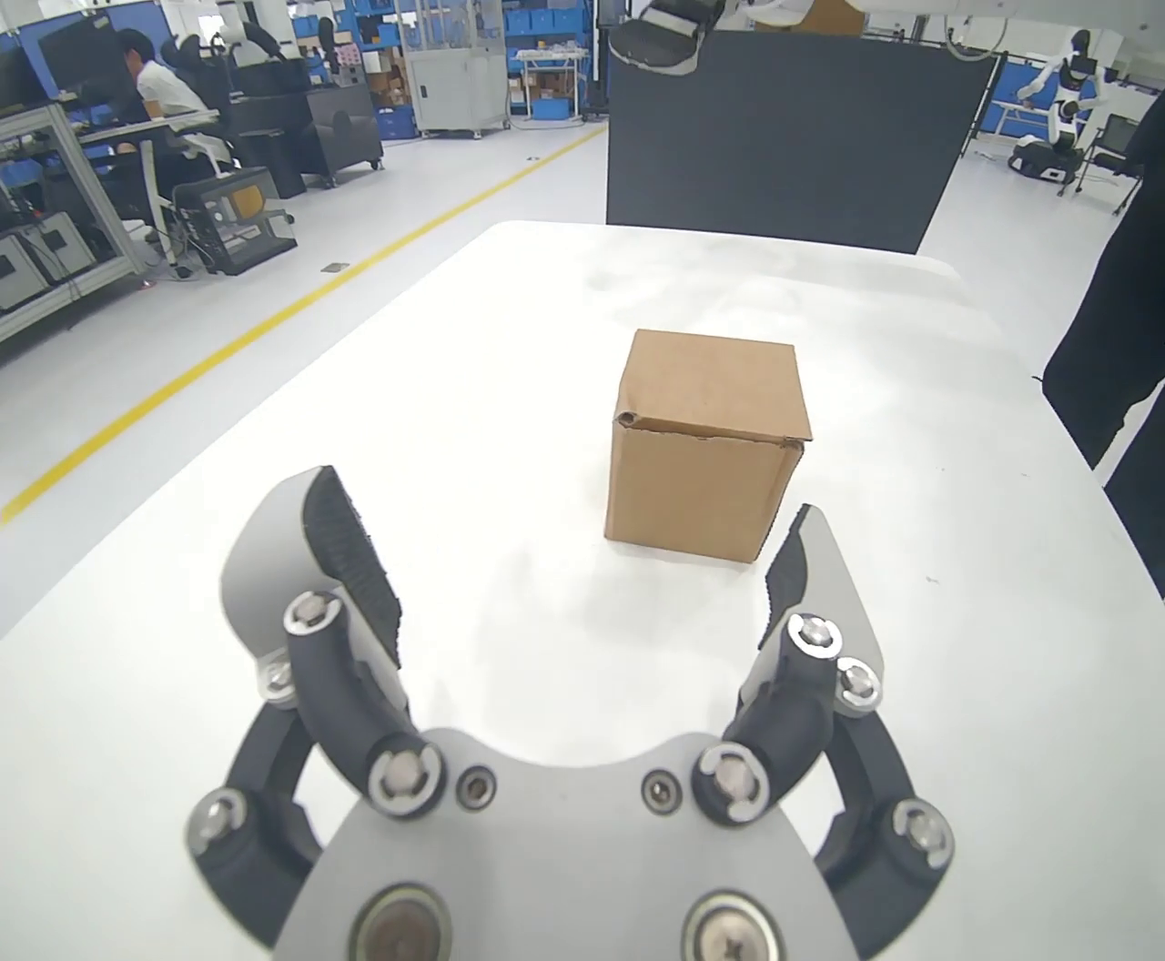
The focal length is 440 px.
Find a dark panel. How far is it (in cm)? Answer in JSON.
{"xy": [784, 137], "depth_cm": 87.3}
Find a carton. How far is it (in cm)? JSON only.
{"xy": [704, 447], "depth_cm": 18.5}
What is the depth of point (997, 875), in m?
0.129
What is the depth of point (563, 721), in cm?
17.7
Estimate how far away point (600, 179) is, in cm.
345.6
